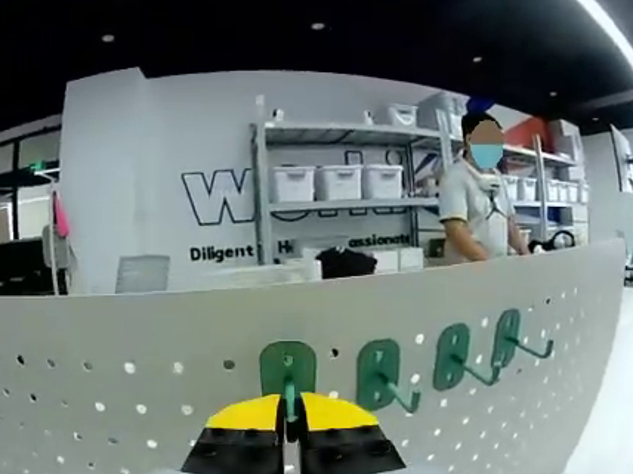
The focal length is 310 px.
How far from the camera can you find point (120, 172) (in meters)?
2.152

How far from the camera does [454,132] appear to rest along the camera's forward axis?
245.9 cm

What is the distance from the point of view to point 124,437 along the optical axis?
0.125 m

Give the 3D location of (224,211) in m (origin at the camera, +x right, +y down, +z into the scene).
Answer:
(-0.766, -0.213, 2.526)

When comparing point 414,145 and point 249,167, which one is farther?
point 414,145

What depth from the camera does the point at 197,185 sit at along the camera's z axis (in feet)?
8.009

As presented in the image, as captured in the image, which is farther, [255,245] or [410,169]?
[410,169]

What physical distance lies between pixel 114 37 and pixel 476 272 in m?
2.732

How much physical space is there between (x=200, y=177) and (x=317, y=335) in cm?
254.9

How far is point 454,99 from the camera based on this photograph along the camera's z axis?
2526 mm

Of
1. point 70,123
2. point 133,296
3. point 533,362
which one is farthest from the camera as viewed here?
point 70,123

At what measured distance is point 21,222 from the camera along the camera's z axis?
228.3 cm

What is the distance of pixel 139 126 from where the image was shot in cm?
222.4

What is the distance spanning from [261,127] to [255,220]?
34.65 inches

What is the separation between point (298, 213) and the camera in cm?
267.6

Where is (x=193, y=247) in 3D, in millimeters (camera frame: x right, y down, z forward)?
(-1019, 82, 2452)

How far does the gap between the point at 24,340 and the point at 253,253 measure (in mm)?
2543

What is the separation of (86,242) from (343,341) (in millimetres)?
2672

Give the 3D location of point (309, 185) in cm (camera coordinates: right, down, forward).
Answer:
(-4.3, -35.1, 211.0)

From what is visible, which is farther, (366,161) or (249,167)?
(366,161)

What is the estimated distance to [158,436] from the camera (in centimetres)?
13.0

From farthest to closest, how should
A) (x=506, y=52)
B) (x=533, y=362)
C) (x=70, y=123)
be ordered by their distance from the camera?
(x=506, y=52) > (x=70, y=123) > (x=533, y=362)

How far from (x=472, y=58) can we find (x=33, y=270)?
4791mm
